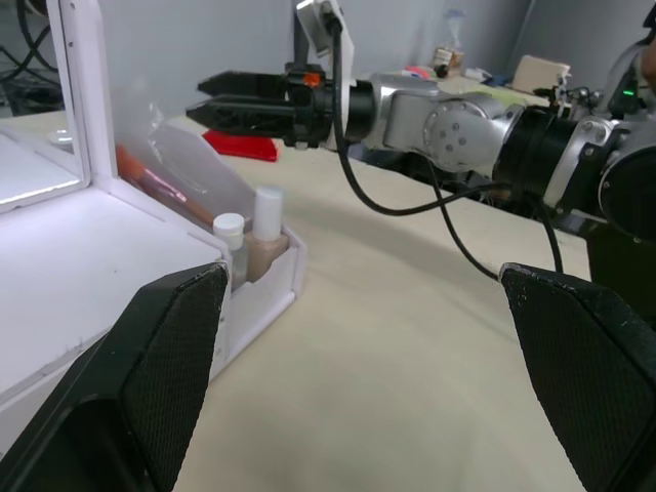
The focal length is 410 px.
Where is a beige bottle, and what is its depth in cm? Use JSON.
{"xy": [268, 243], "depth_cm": 36.2}
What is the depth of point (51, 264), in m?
0.242
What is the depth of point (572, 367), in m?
0.073
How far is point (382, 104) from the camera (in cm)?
32.9
